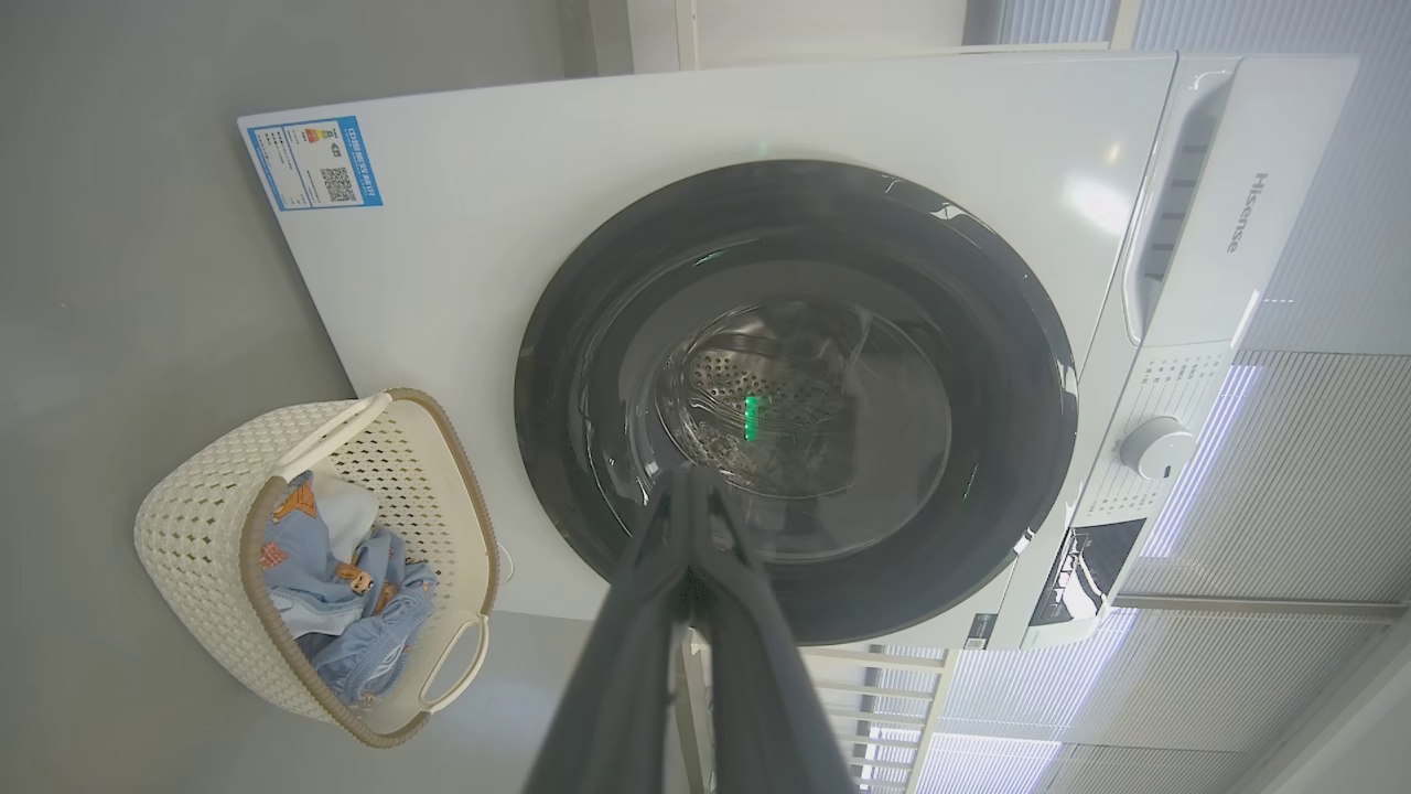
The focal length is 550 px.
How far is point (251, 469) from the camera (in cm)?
37.2
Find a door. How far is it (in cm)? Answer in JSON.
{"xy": [551, 387], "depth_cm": 46.7}
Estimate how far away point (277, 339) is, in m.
0.49
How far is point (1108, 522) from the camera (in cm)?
49.0
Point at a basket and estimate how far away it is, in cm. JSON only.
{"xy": [200, 496], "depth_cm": 36.3}
